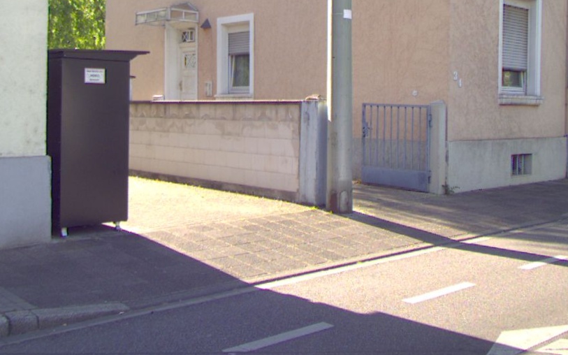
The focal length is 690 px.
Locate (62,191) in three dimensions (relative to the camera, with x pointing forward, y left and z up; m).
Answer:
(7.18, 2.34, -0.15)

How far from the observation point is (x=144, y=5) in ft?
61.7

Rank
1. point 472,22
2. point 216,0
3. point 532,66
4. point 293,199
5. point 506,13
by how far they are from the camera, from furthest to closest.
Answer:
1. point 216,0
2. point 532,66
3. point 506,13
4. point 472,22
5. point 293,199

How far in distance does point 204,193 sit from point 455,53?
5.14 m

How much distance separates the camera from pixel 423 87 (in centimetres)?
1277

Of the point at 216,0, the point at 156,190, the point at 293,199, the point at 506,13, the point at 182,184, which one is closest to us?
the point at 293,199

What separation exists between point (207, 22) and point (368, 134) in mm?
5511

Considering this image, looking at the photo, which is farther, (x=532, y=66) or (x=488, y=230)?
(x=532, y=66)

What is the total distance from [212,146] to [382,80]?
12.3 ft

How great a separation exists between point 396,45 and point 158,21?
7.73 metres

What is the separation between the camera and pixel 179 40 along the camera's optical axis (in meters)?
18.2

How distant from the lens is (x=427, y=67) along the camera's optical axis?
41.6ft

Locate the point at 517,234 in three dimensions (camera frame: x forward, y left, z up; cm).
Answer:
(915, -291, -67)

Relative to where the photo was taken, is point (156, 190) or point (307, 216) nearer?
point (307, 216)

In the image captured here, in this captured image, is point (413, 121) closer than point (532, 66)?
Yes

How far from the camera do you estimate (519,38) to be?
14354 mm

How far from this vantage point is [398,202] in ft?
35.8

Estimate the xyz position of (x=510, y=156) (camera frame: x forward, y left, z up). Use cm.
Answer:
(1385, -432, 42)

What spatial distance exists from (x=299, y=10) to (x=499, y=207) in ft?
19.8

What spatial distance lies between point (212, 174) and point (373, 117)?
3565 millimetres

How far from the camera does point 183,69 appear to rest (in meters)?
18.3

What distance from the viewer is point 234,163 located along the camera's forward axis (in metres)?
11.3

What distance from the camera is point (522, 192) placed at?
41.5ft
